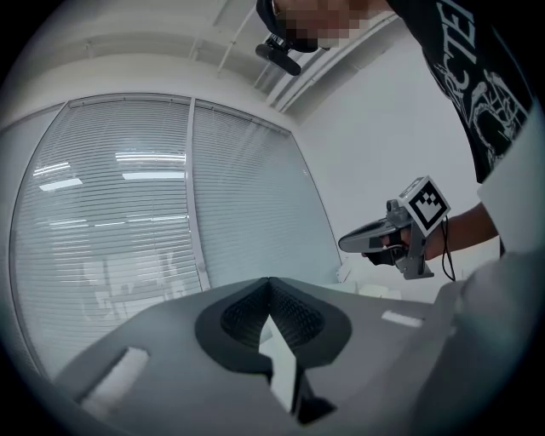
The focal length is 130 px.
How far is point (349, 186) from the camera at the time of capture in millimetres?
1140

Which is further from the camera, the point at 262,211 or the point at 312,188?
the point at 312,188

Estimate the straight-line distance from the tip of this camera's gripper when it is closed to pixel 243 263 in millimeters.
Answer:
524

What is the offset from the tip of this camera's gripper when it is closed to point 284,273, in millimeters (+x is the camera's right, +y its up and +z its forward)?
(61, -264, 591)

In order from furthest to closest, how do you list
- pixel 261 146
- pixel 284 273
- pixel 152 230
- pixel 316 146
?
pixel 316 146
pixel 261 146
pixel 284 273
pixel 152 230

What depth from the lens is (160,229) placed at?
0.41m

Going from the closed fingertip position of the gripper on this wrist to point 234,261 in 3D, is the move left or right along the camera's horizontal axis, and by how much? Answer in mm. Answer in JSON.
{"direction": "left", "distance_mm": 184}

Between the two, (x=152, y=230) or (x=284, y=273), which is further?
(x=284, y=273)

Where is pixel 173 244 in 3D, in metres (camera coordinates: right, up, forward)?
(-0.394, -0.105, 0.430)

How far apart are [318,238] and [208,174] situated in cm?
89.7

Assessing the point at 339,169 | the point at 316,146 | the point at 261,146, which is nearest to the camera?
the point at 261,146

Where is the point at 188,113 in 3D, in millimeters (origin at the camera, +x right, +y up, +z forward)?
(-569, 711, 631)

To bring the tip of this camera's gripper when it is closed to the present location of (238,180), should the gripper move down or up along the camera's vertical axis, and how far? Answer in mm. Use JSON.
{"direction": "up", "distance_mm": 276}

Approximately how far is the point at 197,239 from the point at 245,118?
3.738 feet

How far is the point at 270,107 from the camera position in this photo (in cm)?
135.2

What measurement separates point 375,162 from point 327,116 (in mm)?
905

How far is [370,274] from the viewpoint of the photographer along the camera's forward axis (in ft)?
3.06

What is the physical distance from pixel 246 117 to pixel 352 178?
117.3 centimetres

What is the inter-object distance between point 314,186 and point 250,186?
2.518 feet

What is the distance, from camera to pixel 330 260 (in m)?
1.01

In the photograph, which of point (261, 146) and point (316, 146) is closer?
point (261, 146)

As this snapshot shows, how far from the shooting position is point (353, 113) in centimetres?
109.4

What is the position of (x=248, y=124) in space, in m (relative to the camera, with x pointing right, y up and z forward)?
(-0.218, 0.834, 0.983)

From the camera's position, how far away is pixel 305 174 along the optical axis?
1.24 m

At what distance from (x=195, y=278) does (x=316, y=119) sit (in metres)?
2.07

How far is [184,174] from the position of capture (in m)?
0.53

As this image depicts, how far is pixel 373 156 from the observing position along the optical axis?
986mm
